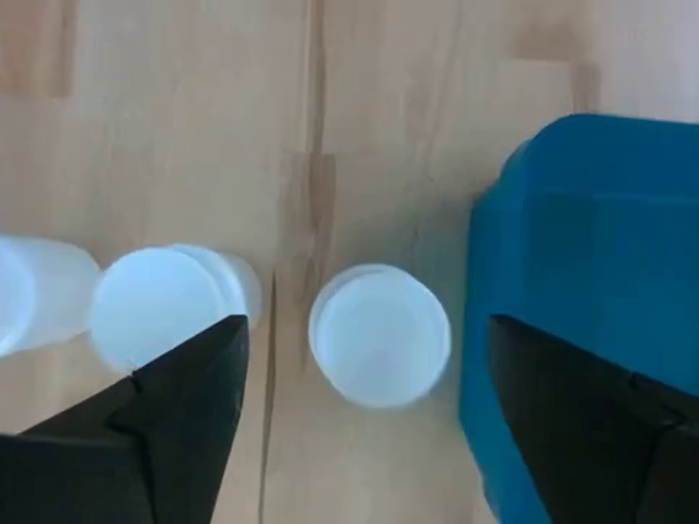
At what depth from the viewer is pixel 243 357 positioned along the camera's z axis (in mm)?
102

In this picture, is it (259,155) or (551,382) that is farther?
(259,155)

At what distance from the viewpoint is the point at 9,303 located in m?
0.13

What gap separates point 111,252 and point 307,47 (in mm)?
118

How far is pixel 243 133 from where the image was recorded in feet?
0.64

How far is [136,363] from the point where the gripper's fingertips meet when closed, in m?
0.07

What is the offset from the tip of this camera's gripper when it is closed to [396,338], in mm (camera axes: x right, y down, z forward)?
(5, 3, 17)

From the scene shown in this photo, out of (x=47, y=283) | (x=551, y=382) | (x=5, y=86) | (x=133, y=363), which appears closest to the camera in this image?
(x=551, y=382)

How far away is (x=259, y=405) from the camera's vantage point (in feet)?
0.64

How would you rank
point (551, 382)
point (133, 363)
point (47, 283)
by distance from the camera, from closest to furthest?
point (551, 382) < point (133, 363) < point (47, 283)

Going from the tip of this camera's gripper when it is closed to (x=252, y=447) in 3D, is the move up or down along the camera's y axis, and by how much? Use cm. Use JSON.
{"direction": "down", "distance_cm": 5.9}

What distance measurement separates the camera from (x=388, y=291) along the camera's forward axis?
12.7cm

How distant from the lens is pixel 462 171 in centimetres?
20.2

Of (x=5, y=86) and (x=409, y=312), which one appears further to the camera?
(x=5, y=86)

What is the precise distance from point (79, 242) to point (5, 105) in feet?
0.21

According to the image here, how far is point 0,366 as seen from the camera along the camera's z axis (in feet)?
0.61

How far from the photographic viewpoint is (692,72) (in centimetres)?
20.9

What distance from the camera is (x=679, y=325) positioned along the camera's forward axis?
0.675 feet

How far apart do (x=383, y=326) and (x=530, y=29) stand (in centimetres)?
15.7

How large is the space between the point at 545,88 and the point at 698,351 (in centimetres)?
13.1

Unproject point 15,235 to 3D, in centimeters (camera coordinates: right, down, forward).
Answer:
(-13.7, -1.1, 18.9)

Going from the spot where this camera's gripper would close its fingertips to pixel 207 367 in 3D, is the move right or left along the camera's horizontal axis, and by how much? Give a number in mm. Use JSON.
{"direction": "left", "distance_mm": 31}

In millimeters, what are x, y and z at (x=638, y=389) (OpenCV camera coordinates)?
(42, 18, 69)

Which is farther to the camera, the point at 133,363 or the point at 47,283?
the point at 47,283

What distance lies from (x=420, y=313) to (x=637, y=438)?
6.9cm

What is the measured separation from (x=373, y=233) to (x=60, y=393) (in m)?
0.14

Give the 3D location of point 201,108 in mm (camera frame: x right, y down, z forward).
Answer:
(-62, -64, 195)
